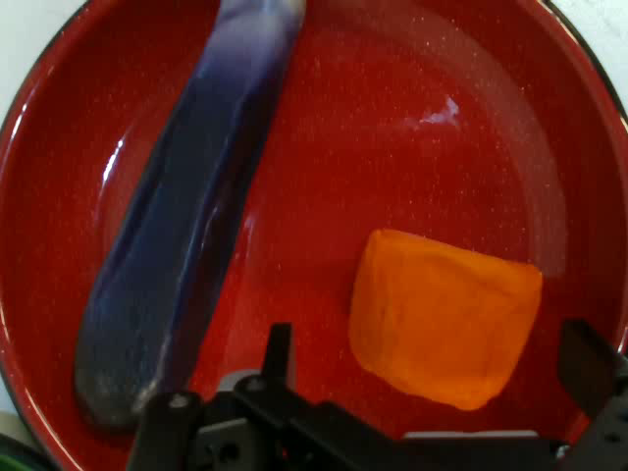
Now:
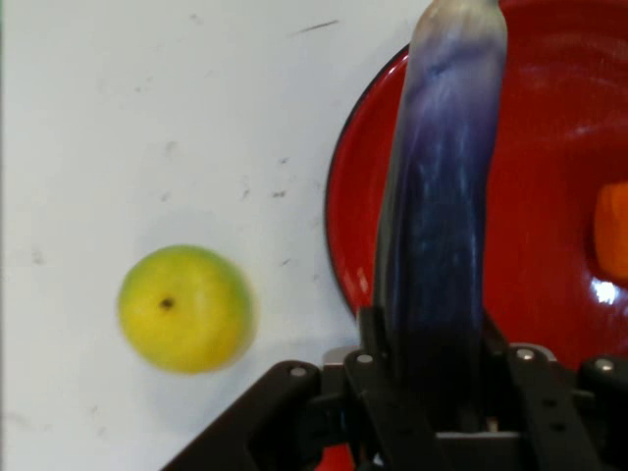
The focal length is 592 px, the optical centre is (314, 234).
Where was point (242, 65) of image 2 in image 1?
out of view
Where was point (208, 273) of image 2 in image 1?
out of view
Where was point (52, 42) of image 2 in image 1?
out of view
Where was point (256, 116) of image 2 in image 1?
out of view
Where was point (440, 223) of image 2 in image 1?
moved
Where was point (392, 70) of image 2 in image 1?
out of view
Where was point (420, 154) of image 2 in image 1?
moved
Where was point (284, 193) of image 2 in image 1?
out of view
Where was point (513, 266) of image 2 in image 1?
[252, 307]
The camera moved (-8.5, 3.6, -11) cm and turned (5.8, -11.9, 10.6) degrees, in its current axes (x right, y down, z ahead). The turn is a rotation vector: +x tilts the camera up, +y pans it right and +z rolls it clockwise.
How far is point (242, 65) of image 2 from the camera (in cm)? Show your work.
Match in image 1: out of view, so can't triangulate
Depth by eye ≈ 43.9 cm
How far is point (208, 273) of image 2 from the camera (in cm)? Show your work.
Match in image 1: out of view, so can't triangulate
Depth by eye ≈ 35.8 cm
